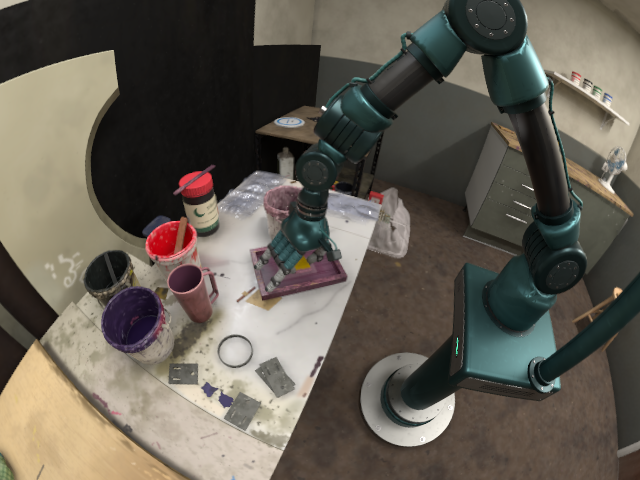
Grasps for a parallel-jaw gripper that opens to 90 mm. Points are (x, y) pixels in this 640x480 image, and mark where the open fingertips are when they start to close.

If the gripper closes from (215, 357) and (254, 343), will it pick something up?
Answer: Yes

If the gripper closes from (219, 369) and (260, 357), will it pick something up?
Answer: No

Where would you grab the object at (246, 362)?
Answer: [[216, 358], [254, 343]]

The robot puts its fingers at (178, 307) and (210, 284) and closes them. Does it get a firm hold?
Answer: Yes

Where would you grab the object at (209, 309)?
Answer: [[175, 307], [212, 286]]

